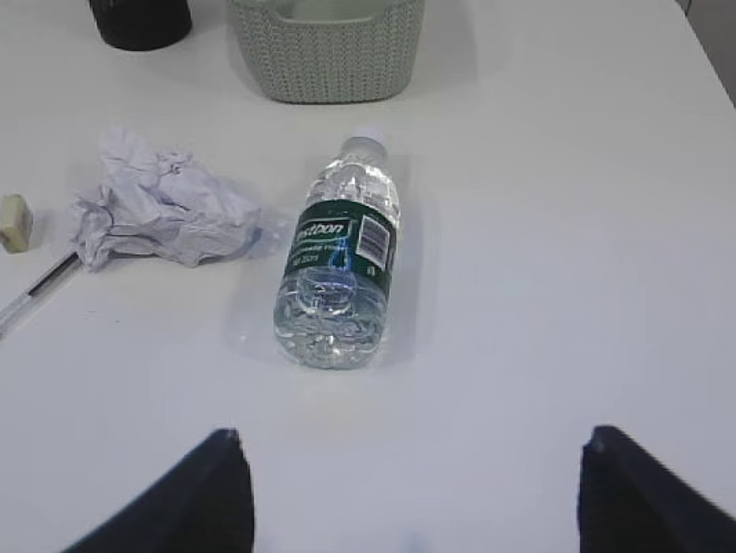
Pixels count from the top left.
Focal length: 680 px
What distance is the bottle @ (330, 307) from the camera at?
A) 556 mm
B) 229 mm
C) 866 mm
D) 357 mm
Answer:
D
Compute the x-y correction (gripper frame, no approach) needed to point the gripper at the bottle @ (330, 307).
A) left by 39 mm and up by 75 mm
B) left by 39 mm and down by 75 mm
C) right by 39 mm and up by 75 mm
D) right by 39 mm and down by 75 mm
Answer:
B
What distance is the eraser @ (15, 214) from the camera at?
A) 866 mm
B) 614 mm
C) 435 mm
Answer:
C
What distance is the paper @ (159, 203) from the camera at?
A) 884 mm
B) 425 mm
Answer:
B
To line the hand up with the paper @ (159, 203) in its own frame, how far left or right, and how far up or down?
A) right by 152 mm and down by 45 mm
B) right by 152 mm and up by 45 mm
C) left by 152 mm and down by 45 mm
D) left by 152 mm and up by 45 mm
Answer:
C
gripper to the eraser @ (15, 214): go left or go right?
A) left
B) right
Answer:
A
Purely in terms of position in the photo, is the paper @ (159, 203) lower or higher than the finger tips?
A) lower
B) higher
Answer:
B
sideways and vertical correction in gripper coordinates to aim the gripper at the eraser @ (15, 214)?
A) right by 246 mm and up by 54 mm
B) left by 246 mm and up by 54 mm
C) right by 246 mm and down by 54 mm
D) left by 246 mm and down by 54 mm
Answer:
D
